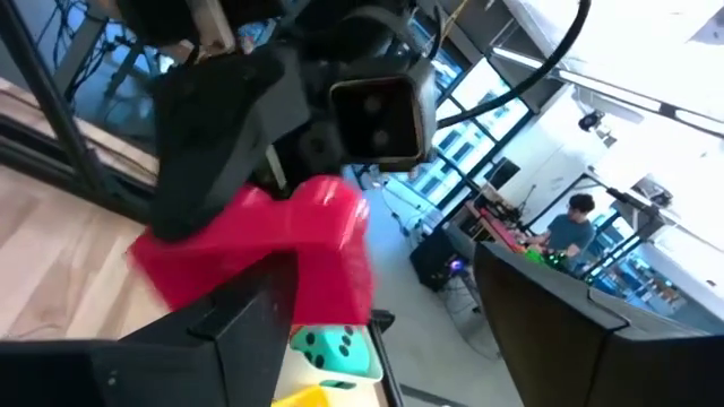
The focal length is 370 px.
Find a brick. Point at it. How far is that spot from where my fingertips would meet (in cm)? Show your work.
Where the fingertips would meet: pixel (395, 265), depth ≈ 10.9 cm
Brick: pixel (322, 254), depth ≈ 9.3 cm
Forward = object depth - fingertip depth = 9.3 - 10.9 = -1.6 cm
Right of the fingertips ≈ -2.0 cm
Down from the fingertips ≈ -0.5 cm
Distance = sqrt(forward^2 + right^2 + down^2) = sqrt((-1.6)^2 + (-2.0)^2 + (-0.5)^2) = 2.6 cm
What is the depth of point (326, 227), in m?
0.094
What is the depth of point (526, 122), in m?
4.329
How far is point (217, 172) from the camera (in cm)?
11.0
